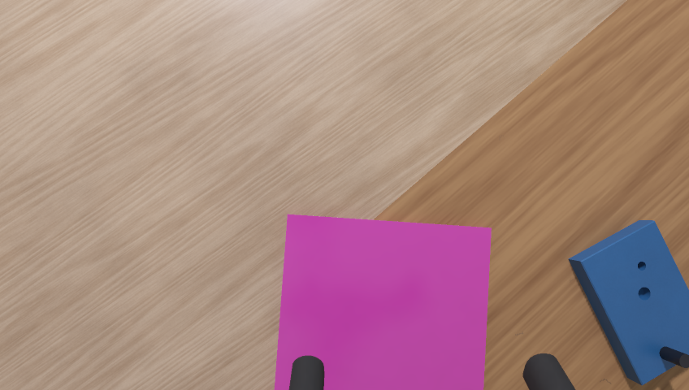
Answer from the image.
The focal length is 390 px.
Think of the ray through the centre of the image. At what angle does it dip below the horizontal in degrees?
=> 84°.
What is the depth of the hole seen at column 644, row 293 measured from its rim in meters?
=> 0.004 meters.
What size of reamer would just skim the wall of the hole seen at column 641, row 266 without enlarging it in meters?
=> 0.005 meters.
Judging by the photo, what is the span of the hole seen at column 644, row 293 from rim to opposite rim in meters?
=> 0.007 meters.
